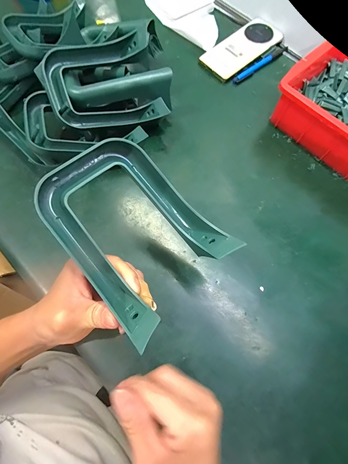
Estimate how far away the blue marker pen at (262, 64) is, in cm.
45.7
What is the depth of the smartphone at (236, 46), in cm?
46.3
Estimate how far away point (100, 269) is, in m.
0.19
